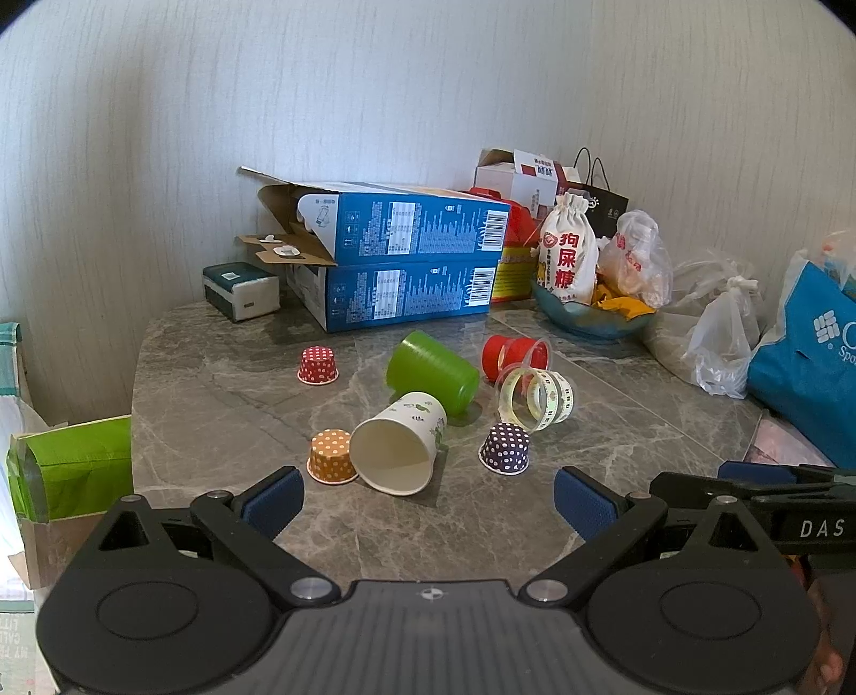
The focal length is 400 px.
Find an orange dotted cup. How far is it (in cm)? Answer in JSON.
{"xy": [330, 456], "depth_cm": 32.2}
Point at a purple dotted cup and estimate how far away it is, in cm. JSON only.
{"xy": [506, 448], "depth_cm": 35.8}
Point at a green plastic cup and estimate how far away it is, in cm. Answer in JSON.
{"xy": [432, 372], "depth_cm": 41.3}
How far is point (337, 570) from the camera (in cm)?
25.7
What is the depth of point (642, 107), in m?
0.807
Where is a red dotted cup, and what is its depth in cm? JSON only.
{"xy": [317, 365], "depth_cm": 45.4}
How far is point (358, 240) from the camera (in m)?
0.522
